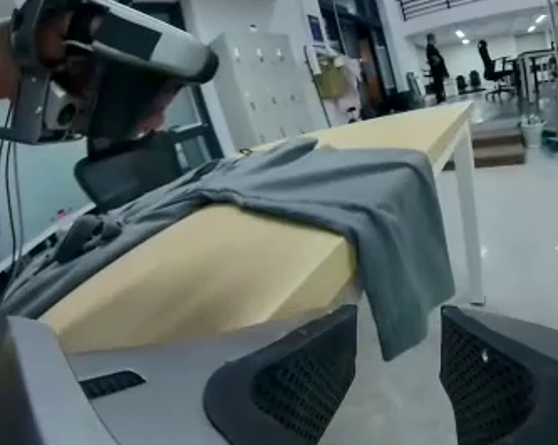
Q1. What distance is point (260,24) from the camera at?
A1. ~9.5 feet.

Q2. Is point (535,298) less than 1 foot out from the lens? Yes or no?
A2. No.

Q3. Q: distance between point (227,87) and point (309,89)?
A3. ~4.5 feet.

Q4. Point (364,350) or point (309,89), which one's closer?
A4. Point (364,350).

